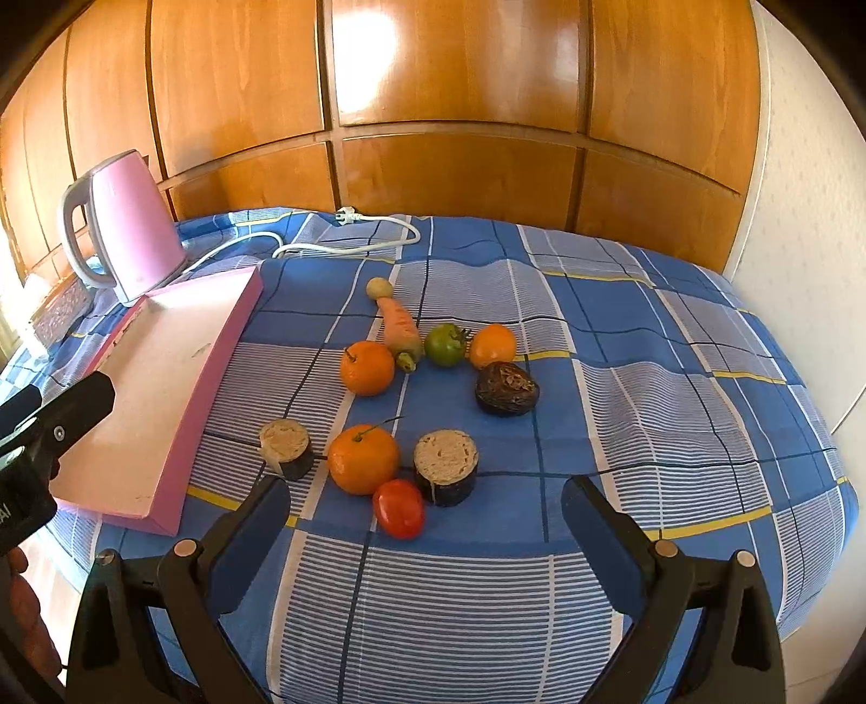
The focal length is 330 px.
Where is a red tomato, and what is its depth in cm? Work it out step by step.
Location: (398, 504)
Endpoints: (373, 509), (424, 509)
Apparent span = 424 − 373 = 51 px
True span ≈ 2.5 cm
Depth = focal length × true span ÷ apparent span = 330 × 2.5 ÷ 51 = 16.2 cm
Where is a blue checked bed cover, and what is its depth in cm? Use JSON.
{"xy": [666, 387], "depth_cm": 22.6}
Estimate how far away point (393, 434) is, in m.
0.21
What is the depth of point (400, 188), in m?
0.46
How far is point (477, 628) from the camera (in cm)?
12.2
